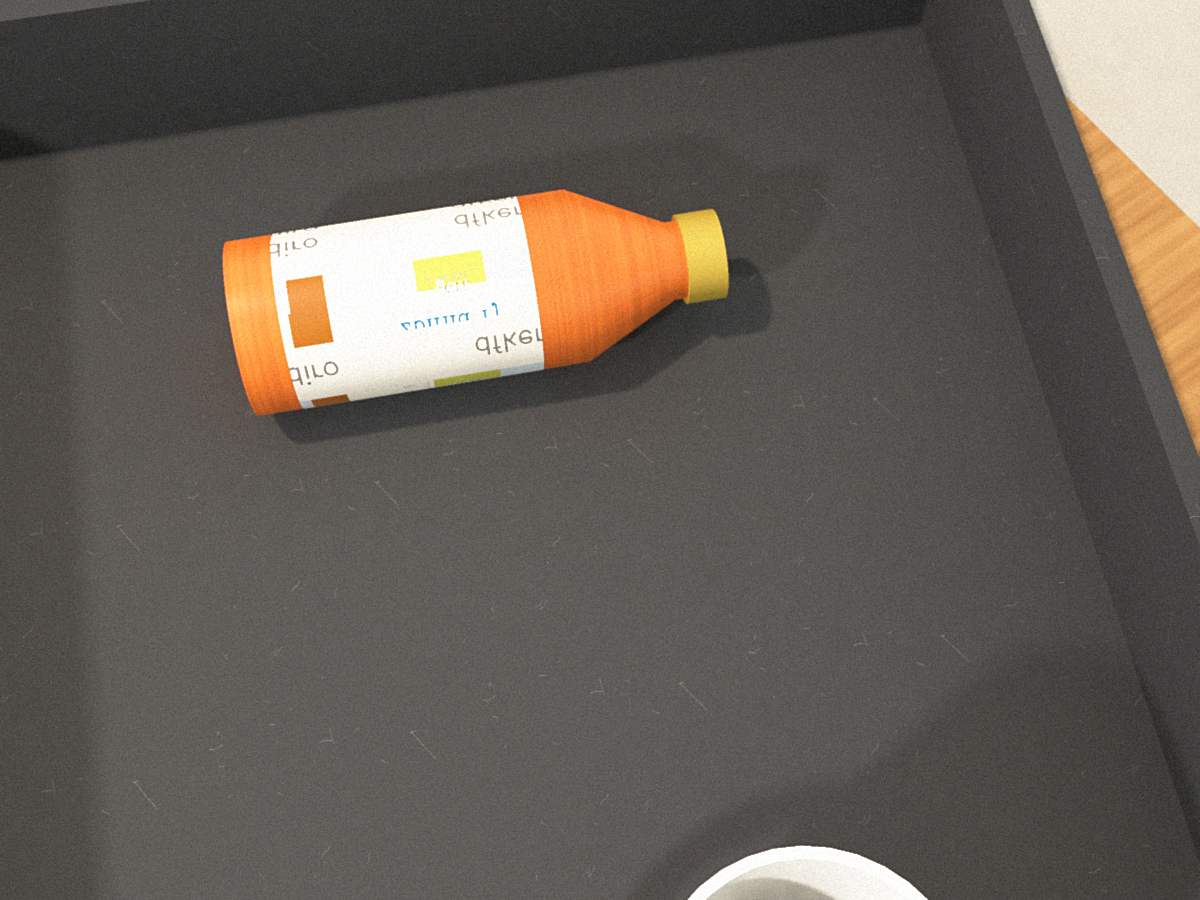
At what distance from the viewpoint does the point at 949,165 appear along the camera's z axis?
0.573 metres

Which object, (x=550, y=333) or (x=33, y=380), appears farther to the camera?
(x=33, y=380)

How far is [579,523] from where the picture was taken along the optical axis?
51.6 cm

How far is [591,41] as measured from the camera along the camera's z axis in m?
0.573

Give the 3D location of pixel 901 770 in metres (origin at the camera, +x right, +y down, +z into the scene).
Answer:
(0.093, 0.099, 0.484)

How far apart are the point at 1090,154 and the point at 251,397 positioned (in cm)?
31.8

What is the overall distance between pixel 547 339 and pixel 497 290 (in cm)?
2.3

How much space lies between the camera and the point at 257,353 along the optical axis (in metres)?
0.486

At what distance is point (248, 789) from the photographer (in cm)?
48.0

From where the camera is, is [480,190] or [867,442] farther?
[480,190]

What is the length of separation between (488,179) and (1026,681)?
0.843 feet

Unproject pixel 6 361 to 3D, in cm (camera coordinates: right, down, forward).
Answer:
(-20.5, -3.1, 53.9)

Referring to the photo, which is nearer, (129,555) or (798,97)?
(129,555)

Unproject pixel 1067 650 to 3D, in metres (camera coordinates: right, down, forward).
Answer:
(0.149, 0.064, 0.500)

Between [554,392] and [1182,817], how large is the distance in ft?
0.792

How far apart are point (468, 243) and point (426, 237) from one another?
14 mm

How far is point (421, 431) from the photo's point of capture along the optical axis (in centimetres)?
52.9

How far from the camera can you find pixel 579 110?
1.910 feet

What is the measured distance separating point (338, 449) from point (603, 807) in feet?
0.489

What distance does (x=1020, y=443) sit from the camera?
0.529 meters

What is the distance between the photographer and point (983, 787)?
1.581 ft

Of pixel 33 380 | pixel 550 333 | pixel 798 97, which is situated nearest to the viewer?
pixel 550 333

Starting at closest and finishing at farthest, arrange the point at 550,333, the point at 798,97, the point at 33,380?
the point at 550,333, the point at 33,380, the point at 798,97
